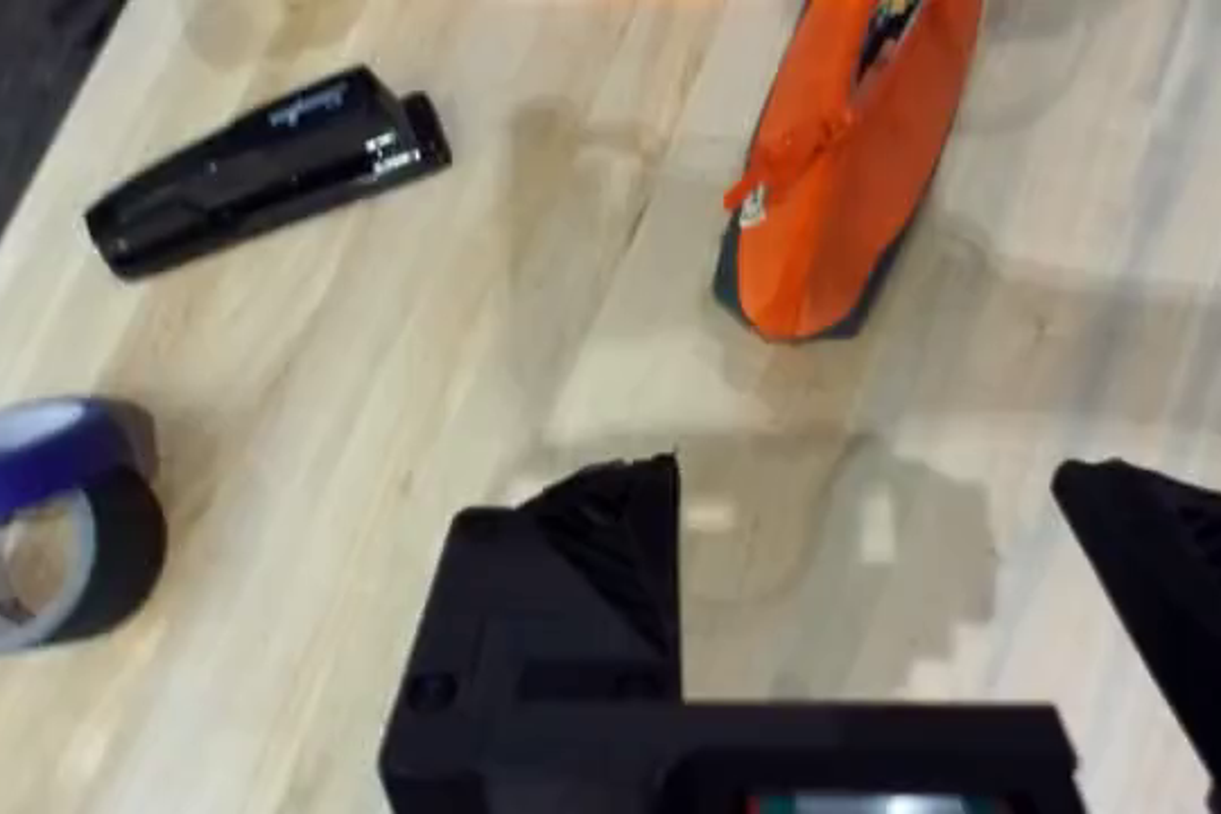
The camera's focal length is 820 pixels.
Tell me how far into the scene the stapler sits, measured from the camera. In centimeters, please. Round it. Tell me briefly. Roughly 39 centimetres.
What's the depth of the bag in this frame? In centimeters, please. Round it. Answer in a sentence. Its depth is about 32 centimetres.
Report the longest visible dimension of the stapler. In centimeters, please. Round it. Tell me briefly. close to 18 centimetres
